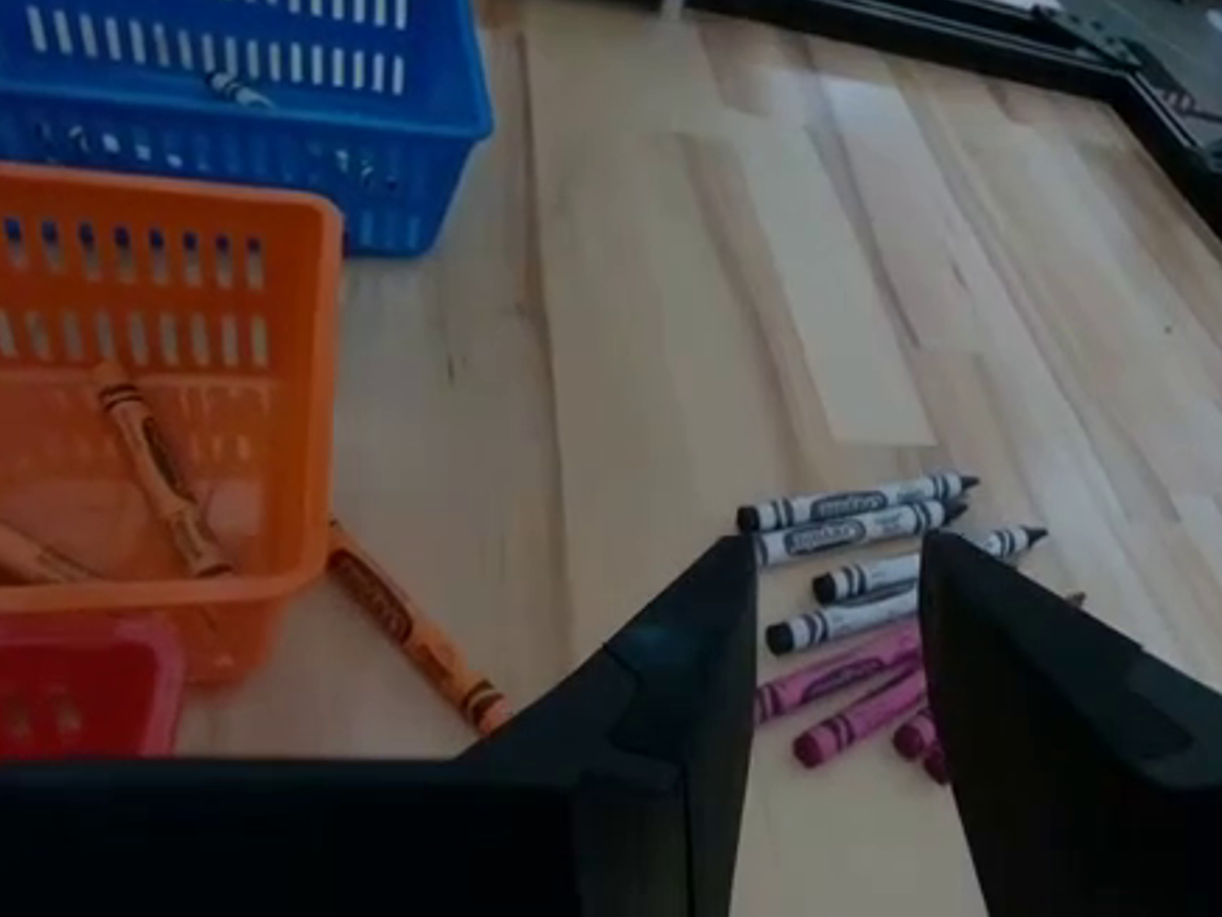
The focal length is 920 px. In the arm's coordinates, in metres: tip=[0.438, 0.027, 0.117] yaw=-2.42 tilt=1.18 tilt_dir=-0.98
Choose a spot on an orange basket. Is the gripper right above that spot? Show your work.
Orange basket: pixel (29, 273)
Where the gripper would land: (617, 907)
Offset right in the picture ≈ -0.162 m
Offset up in the picture ≈ 0.112 m
Picture right, in the arm's axes = (cos(yaw), sin(yaw)) = (cos(-2.42), sin(-2.42)) = (-0.751, -0.661)
Picture up, in the arm's axes = (-sin(yaw), cos(yaw)) = (0.661, -0.751)
Move = offset right × picture right + offset up × picture up = -0.162 × (-0.751, -0.661) + 0.112 × (0.661, -0.751) = (0.196, 0.023) m
Target = tip + move = (0.438, 0.027) + (0.196, 0.023) = (0.634, 0.050) m
Distance to move = √(0.196² + 0.023²) = 0.197 m
Lined up (within 0.02 m)? 0.197 ≥ 0.02, so no
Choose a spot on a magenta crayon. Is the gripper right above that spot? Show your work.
Magenta crayon: pixel (889, 651)
Where the gripper would land: (617, 907)
Offset right in the picture ≈ 0.068 m
Offset up in the picture ≈ 0.072 m
Picture right, in the arm's axes = (cos(yaw), sin(yaw)) = (cos(-2.42), sin(-2.42)) = (-0.751, -0.661)
Picture up, in the arm's axes = (-sin(yaw), cos(yaw)) = (0.661, -0.751)
Move = offset right × picture right + offset up × picture up = 0.068 × (-0.751, -0.661) + 0.072 × (0.661, -0.751) = (-0.003, -0.099) m
Target = tip + move = (0.438, 0.027) + (-0.003, -0.099) = (0.435, -0.072) m
Distance to move = √((-0.003)² + (-0.099)²) = 0.099 m
Lined up (within 0.02 m)? 0.099 ≥ 0.02, so no
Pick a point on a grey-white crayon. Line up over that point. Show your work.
Grey-white crayon: pixel (814, 534)
Where the gripper would land: (617, 907)
Offset right in the picture ≈ 0.048 m
Offset up in the picture ≈ 0.107 m
Picture right, in the arm's axes = (cos(yaw), sin(yaw)) = (cos(-2.42), sin(-2.42)) = (-0.751, -0.661)
Picture up, in the arm's axes = (-sin(yaw), cos(yaw)) = (0.661, -0.751)
Move = offset right × picture right + offset up × picture up = 0.048 × (-0.751, -0.661) + 0.107 × (0.661, -0.751) = (0.035, -0.112) m
Target = tip + move = (0.438, 0.027) + (0.035, -0.112) = (0.473, -0.085) m
Distance to move = √(0.035² + (-0.112)²) = 0.117 m
Lined up before the move (within 0.02 m)? 0.117 ≥ 0.02, so no
